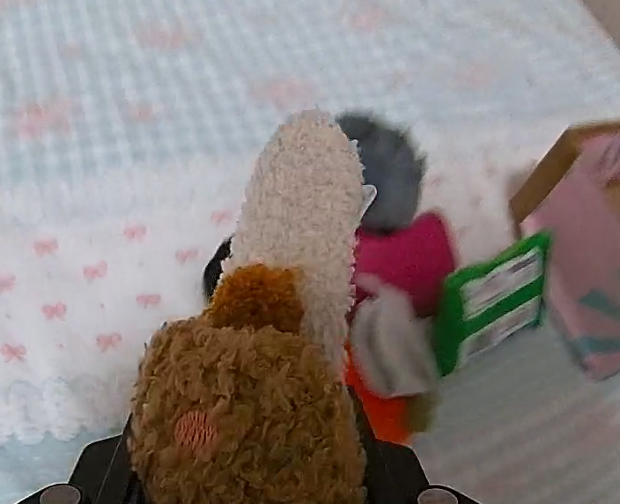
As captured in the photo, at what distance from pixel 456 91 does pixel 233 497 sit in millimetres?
520

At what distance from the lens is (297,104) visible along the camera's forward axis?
0.465m

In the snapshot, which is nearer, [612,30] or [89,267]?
[89,267]

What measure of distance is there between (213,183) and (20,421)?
0.224 m

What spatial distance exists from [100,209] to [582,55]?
2.031 feet

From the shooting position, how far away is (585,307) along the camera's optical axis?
392 millimetres

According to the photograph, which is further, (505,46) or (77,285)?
(505,46)

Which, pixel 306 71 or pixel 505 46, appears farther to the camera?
pixel 505 46

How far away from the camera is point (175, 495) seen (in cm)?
7.8

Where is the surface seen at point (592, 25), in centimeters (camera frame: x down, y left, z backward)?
(-32.8, -42.0, -67.0)

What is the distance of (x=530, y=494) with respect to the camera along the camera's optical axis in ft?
1.153

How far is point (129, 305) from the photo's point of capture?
13.75 inches

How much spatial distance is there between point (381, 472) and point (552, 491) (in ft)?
1.152

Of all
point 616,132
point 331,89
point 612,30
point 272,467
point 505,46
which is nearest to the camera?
point 272,467

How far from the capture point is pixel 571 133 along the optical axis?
1.282ft

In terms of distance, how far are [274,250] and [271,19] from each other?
44.4cm

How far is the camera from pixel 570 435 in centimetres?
38.2

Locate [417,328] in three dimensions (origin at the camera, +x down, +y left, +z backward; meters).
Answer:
(0.047, -0.069, -0.338)

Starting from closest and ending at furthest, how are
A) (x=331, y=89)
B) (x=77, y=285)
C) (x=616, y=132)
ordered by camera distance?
(x=77, y=285), (x=616, y=132), (x=331, y=89)

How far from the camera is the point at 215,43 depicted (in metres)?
0.472

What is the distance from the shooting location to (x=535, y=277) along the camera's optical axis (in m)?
0.384

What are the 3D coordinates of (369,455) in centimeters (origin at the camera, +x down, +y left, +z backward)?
(3.5, -1.1, -9.0)

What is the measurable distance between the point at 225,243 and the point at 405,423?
6.66 inches
